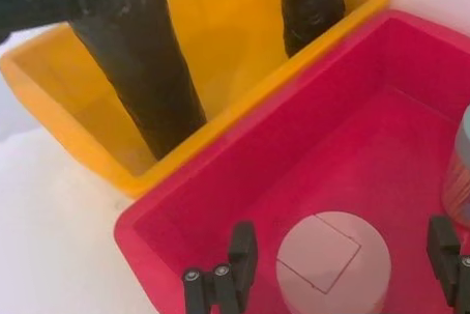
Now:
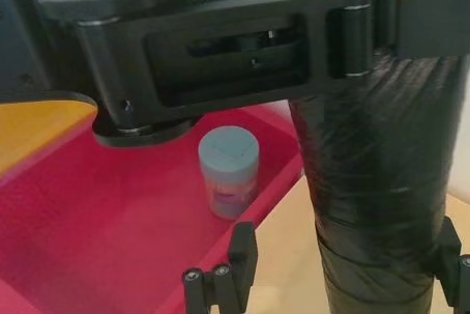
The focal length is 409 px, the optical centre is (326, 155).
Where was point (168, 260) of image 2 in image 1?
[391, 288]
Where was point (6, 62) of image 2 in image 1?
moved
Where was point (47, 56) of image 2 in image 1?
moved
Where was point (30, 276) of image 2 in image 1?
hidden
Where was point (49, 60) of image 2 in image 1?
moved
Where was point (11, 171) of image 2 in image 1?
[202, 157]
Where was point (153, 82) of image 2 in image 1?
on the gripper
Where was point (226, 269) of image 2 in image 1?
on the gripper
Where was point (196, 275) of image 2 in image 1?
on the gripper
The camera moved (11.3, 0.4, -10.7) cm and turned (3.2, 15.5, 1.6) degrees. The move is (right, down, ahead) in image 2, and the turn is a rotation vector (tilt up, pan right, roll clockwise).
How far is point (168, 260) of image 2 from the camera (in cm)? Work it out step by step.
In image 1: (391, 288)
Lens distortion: small
Without the rotation = (391, 288) rotated by (-3.2, -15.5, -1.6) degrees = (284, 312)
Shift in x = 284 − 168 = 116 px
Pixels from centre = 284 − 326 = -42 px
Depth = (focal length × move right − pixels from centre × move ahead) ÷ shift = (409 × 11.3 − (-42) × (-10.7)) ÷ 116 = (4621.7 − 449.4) ÷ 116 = 4172.3 ÷ 116 = 36.0 cm
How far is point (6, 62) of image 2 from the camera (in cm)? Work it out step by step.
In image 1: it moved, so can't triangulate
Estimated depth ≈ 9.2 cm
